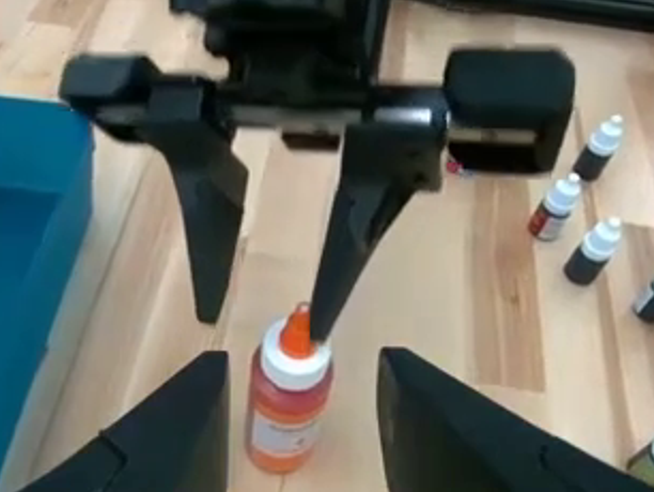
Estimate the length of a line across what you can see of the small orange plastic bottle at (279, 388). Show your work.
True size ≈ 3.2 cm
Edge pixels: (251, 386), (330, 392)
Size in the image = √((330 − 251)² + (392 − 386)²) = 79 px
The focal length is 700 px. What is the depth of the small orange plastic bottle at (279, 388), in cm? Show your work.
Depth = focal length × true size ÷ size in the image = 700 × 3.2 ÷ 79 = 28.4 cm
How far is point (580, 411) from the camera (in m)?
0.367
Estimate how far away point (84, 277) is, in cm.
40.9
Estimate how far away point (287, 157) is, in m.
0.477
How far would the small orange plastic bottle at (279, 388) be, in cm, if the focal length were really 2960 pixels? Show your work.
Depth = focal length × true size ÷ size in the image = 2960 × 3.2 ÷ 79 = 119.9 cm
